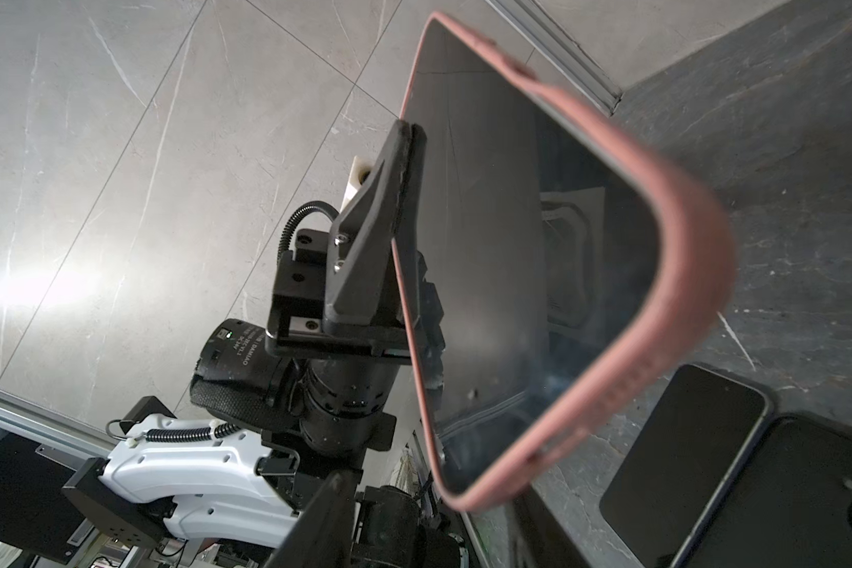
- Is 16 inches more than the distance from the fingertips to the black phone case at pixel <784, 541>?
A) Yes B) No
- A)
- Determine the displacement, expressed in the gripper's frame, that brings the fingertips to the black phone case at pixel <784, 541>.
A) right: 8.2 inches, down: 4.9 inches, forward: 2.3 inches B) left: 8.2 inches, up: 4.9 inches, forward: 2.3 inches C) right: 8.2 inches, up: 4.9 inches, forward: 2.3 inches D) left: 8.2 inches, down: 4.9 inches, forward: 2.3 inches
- A)
